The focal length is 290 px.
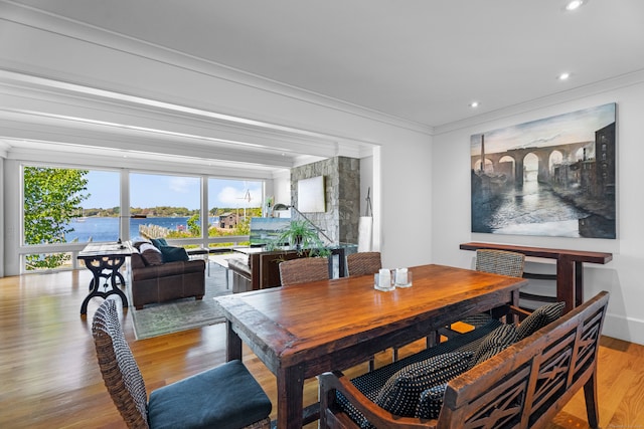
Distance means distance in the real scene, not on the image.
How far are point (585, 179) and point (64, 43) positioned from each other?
16.0 ft

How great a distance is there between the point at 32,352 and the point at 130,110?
8.90 feet

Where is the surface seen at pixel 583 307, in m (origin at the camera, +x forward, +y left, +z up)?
(1.47, -1.31, -0.47)

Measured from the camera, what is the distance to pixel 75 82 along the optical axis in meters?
2.14

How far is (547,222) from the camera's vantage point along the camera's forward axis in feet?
11.4

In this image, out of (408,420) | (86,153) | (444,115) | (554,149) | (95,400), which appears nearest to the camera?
(408,420)

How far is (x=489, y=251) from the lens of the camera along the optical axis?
9.84ft

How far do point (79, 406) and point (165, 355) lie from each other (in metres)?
0.74

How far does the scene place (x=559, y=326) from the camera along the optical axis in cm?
124

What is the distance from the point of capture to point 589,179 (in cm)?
317

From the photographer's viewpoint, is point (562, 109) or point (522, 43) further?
point (562, 109)

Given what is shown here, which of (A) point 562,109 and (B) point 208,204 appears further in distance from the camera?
(B) point 208,204

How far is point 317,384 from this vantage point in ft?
7.59

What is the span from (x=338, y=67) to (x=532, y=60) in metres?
1.75

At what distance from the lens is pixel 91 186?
667 cm

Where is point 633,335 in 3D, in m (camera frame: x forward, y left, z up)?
(2.96, -3.15, -1.22)

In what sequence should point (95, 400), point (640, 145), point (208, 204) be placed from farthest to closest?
point (208, 204) → point (640, 145) → point (95, 400)

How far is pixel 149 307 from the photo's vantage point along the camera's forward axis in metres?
4.09

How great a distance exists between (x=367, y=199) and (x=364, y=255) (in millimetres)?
2869

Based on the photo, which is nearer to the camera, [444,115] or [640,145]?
[640,145]

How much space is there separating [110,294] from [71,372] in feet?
6.86

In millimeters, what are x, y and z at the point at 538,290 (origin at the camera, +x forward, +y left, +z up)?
(3613, -2673, -943)

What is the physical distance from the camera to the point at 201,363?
2604 mm
